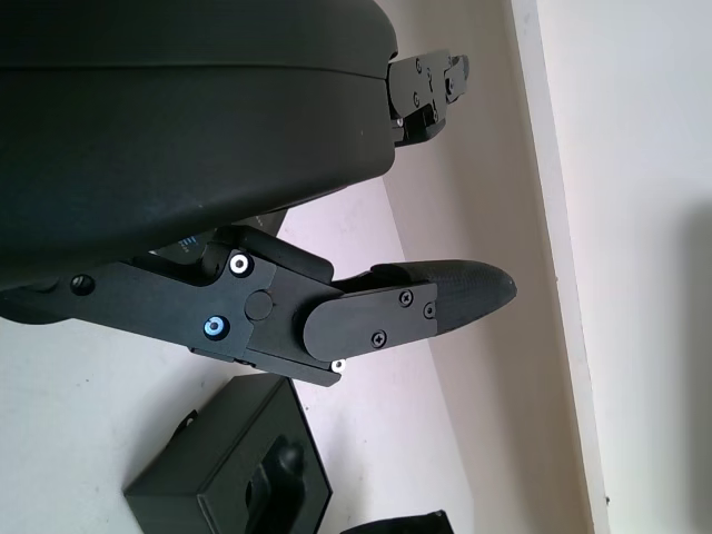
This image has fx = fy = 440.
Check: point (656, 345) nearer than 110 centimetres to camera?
Yep
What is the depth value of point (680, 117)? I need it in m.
0.406 metres
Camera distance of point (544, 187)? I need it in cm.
41.4 centimetres
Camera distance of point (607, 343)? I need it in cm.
52.5 centimetres
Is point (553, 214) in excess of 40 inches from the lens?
Nope
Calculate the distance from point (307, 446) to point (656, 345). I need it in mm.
477 millimetres
